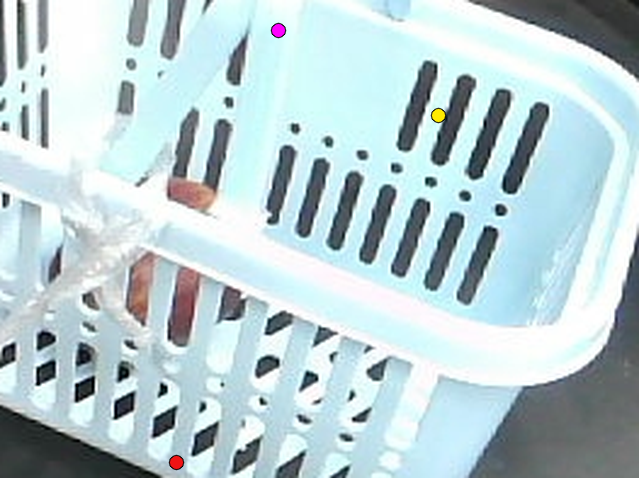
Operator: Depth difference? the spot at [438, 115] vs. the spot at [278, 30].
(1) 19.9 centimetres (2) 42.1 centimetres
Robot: 1
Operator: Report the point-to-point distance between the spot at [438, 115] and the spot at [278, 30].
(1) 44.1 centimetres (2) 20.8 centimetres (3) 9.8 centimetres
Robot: 2
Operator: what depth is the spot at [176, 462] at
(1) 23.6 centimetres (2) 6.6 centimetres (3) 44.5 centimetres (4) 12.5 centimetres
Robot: 3
